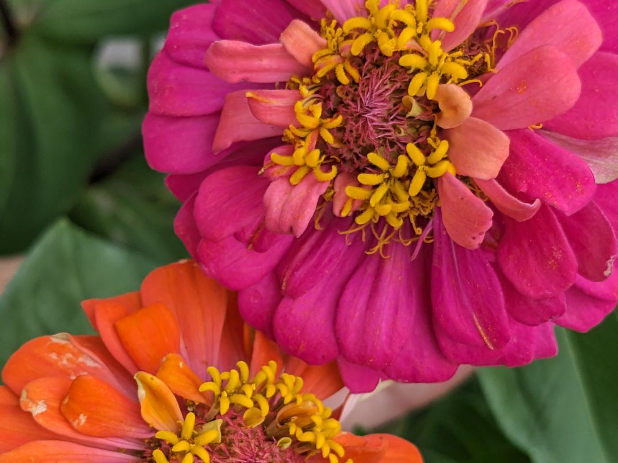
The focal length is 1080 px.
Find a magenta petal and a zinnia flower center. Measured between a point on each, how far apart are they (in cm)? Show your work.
Magenta petal: at (377, 309), depth ≈ 14.6 cm
Zinnia flower center: at (380, 112), depth ≈ 13.9 cm
Difference in the image plane ≈ 2.5 cm
Depth difference = 14.6 - 13.9 = 0.7 cm
Total distance = √(difference in the image plane² + depth difference²) = √(2.5² + 0.7²) = 2.6 cm
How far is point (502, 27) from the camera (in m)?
0.142
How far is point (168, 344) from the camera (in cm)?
14.7
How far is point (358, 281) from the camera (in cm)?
14.8
